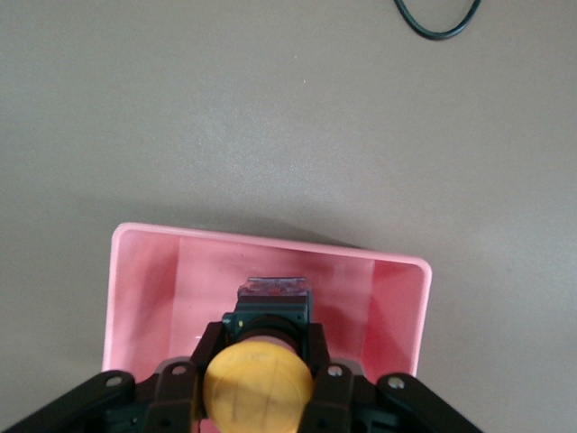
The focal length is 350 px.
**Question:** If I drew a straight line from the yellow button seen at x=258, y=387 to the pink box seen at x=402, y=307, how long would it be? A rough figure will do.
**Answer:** 91 mm

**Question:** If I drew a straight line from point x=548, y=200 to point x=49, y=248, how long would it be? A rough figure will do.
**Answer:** 327 mm

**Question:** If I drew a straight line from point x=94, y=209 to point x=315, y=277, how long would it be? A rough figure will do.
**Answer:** 150 mm

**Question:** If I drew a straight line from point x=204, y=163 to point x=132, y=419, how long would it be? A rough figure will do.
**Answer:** 153 mm

